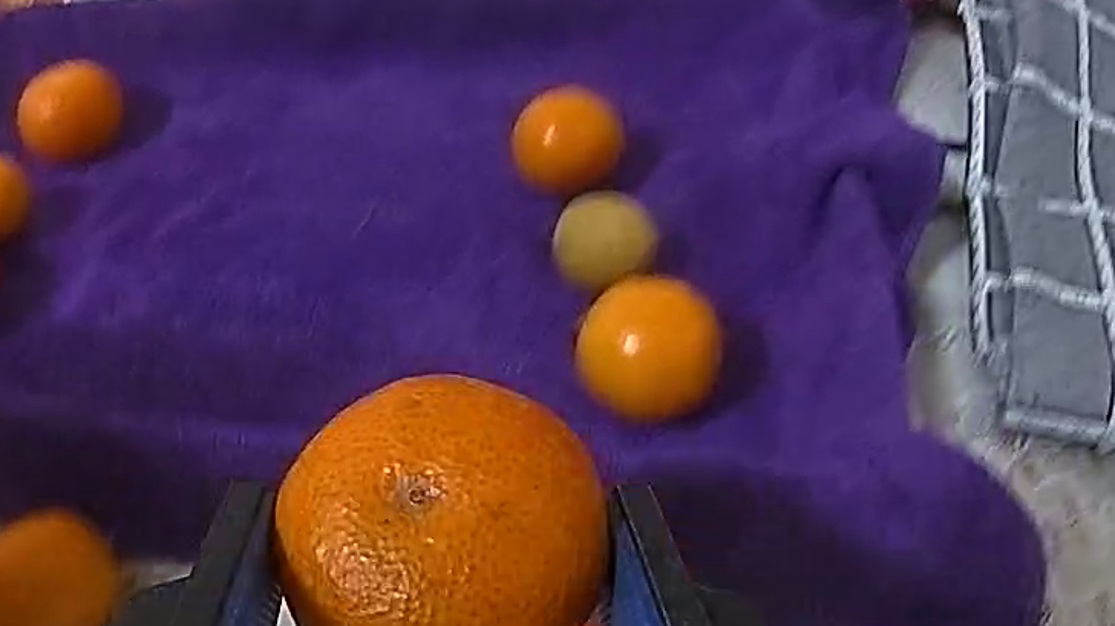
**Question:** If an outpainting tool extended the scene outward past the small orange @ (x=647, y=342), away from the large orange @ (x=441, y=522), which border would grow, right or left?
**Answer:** right

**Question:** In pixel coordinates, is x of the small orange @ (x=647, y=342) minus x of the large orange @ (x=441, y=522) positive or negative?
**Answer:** positive

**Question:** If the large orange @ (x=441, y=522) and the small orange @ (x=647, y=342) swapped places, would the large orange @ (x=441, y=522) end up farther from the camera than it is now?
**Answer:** yes

